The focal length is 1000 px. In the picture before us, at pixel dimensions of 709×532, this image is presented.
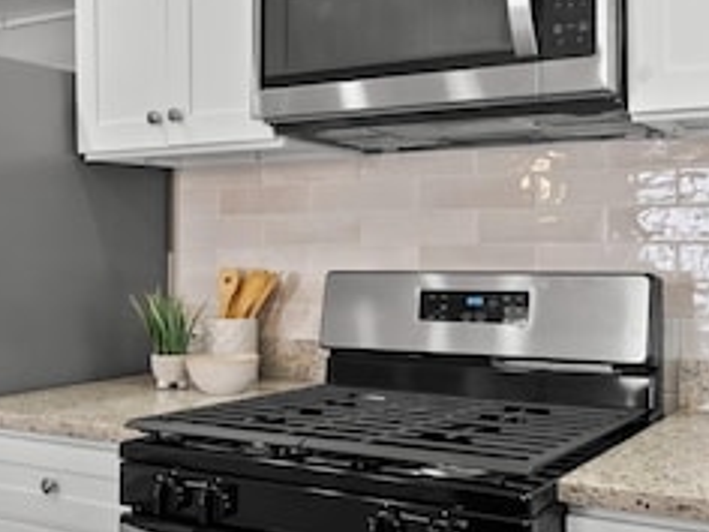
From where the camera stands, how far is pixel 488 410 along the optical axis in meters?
1.95

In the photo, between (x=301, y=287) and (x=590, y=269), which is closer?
(x=590, y=269)

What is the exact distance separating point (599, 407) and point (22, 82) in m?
1.51

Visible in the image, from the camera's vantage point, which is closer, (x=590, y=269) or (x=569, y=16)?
(x=569, y=16)

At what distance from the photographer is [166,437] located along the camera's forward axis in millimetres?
1815

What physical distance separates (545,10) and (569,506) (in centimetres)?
87

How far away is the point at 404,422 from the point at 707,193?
77 centimetres

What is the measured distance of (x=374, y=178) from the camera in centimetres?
245

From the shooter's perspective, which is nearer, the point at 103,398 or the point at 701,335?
the point at 701,335

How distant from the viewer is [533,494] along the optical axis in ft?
4.50

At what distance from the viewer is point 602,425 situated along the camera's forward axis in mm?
1759

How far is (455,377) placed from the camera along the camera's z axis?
7.05 ft

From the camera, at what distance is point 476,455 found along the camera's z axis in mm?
1516

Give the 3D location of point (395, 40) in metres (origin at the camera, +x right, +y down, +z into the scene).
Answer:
(0.08, -0.43, 1.96)

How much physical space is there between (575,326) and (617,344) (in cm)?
10

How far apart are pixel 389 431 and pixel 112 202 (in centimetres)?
125

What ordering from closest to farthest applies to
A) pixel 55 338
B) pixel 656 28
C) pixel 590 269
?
1. pixel 656 28
2. pixel 590 269
3. pixel 55 338

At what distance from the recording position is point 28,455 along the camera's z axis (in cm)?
214

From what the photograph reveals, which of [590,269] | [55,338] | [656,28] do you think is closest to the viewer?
[656,28]

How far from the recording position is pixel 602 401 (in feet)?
6.35

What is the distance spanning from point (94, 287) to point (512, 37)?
133cm

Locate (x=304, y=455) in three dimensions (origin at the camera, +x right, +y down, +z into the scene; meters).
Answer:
(-0.08, 0.31, 1.62)

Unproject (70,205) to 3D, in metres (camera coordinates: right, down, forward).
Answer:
(-0.68, -0.14, 2.57)
